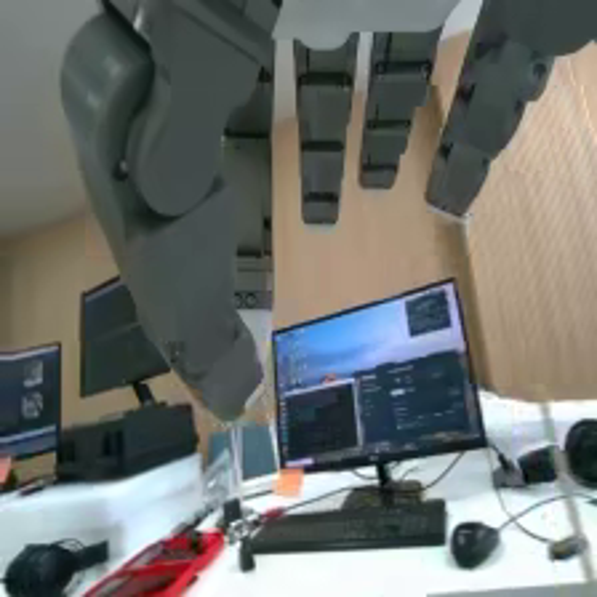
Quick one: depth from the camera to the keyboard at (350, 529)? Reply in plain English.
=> The distance from the camera to the keyboard at (350, 529) is 78.1cm.
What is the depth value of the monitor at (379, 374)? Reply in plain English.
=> The monitor at (379, 374) has a depth from the camera of 96.9cm.
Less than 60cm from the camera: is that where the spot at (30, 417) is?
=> no
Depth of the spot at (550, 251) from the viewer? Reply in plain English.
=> The spot at (550, 251) lies at roughly 222.7cm from the camera.
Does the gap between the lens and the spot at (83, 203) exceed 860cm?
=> no
